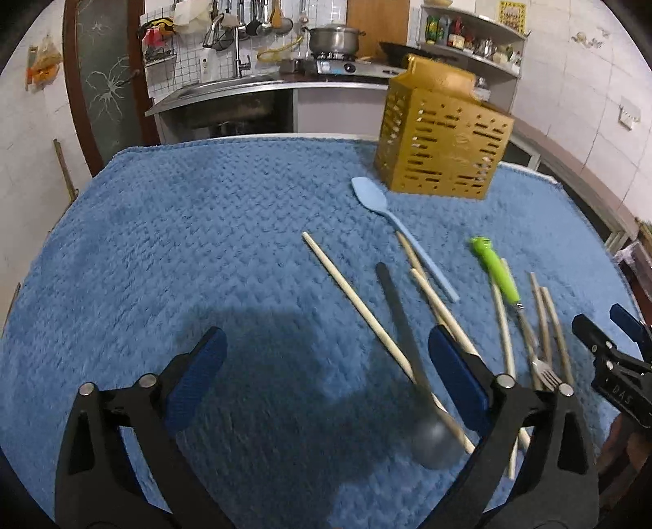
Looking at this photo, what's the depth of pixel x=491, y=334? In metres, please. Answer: 0.166 m
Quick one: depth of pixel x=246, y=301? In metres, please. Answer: 0.178 m
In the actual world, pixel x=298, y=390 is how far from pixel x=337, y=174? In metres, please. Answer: 0.252 m
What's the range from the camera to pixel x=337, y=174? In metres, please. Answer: 0.304 m
